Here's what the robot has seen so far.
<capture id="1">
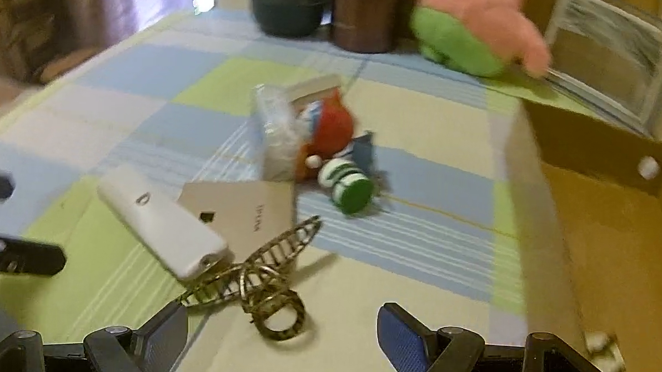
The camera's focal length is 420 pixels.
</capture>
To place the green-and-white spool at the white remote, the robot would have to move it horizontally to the left in the image.
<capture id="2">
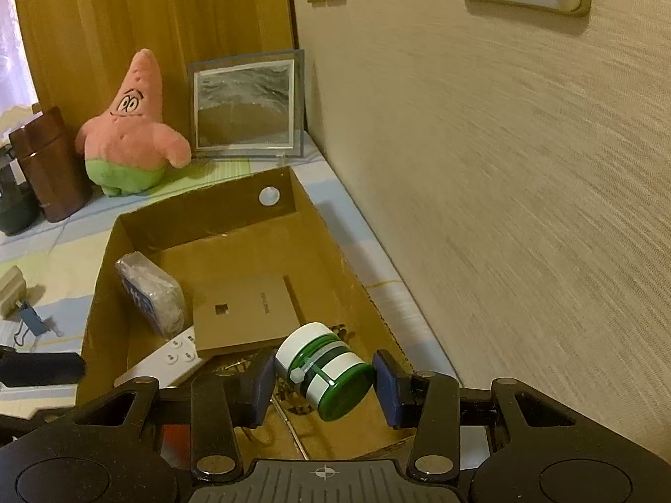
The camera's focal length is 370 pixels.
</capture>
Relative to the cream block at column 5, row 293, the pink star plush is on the right in the image.
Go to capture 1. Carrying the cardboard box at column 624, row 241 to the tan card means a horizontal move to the left in the frame.
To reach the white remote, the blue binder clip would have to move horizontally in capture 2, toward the right.
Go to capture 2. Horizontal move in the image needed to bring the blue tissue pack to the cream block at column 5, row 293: left.
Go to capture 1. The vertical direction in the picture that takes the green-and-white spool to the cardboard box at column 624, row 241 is down.
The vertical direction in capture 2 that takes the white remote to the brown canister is up.
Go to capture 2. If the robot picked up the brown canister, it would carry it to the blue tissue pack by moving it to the right in the frame.
